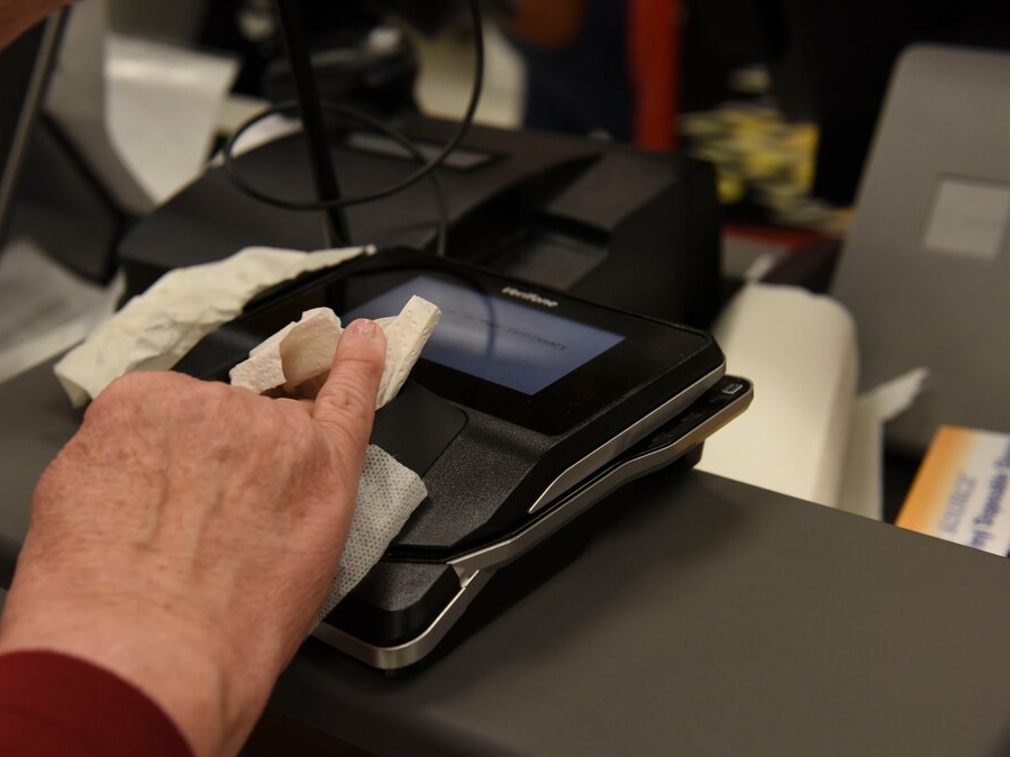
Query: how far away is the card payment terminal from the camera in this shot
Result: 22.9 inches.
